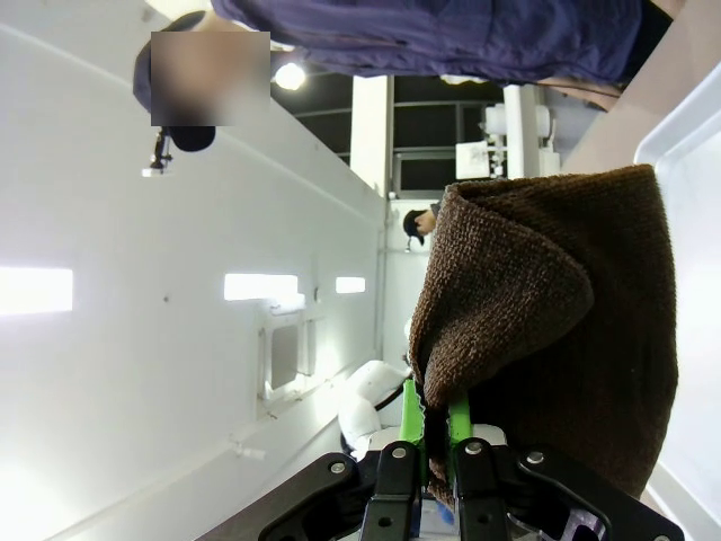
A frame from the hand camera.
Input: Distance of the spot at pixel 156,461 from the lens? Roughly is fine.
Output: 1.9 metres.
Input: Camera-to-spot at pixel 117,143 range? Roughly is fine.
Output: 1.7 metres.
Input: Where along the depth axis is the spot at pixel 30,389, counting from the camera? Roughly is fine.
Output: 1.2 metres.
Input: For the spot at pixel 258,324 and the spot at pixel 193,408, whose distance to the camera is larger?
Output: The spot at pixel 258,324.
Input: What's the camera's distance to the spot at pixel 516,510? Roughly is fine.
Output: 0.1 metres.
